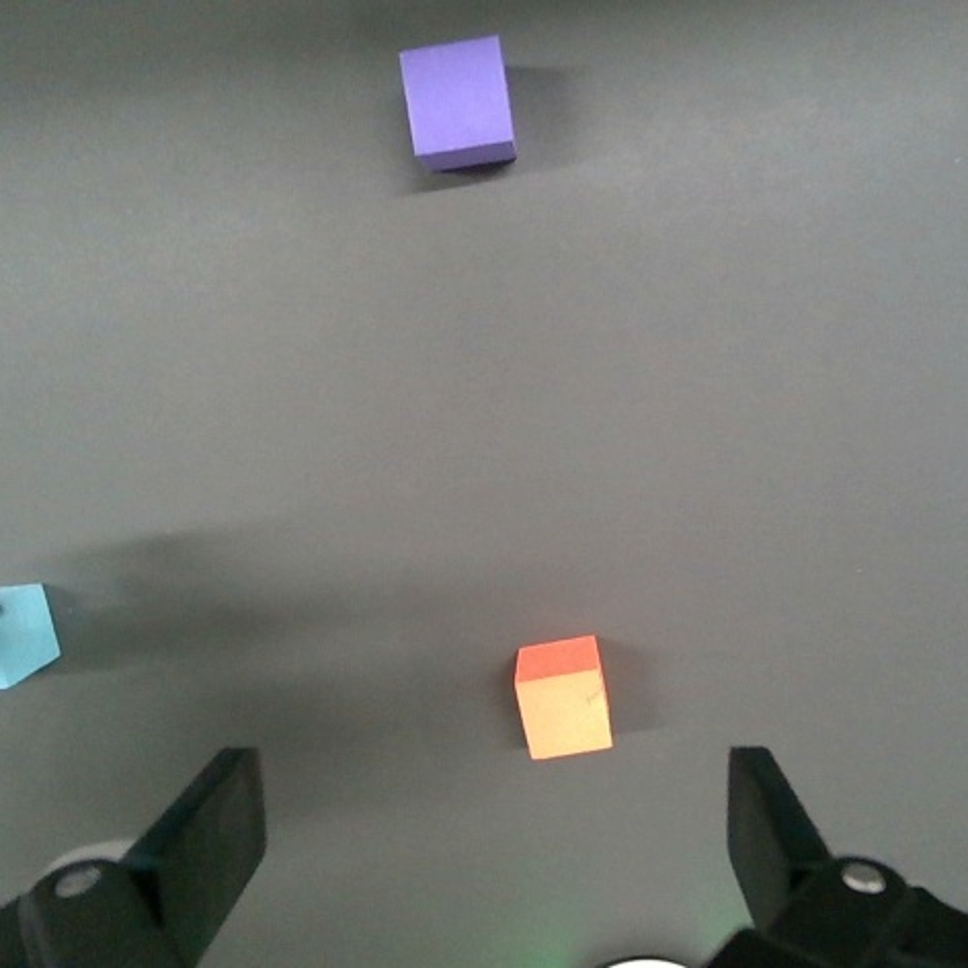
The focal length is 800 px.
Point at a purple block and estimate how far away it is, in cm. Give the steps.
Location: (456, 87)
Opposite edges: (408, 113), (507, 97)
Apparent span = sqrt((507 - 408)^2 + (113 - 97)^2) = 100 px
True span ≈ 6.2 cm
Depth = focal length * true span / apparent span = 800 * 6.2 / 100 = 49.6 cm
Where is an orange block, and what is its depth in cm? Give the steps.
Location: (560, 677)
Opposite edges: (552, 642), (571, 753)
Apparent span = sqrt((571 - 552)^2 + (753 - 642)^2) = 113 px
True span ≈ 8.2 cm
Depth = focal length * true span / apparent span = 800 * 8.2 / 113 = 58.1 cm
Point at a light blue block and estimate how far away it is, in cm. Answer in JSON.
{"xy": [23, 640], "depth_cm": 59.8}
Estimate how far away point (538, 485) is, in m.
0.590
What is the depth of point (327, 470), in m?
0.593
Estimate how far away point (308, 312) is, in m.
0.567
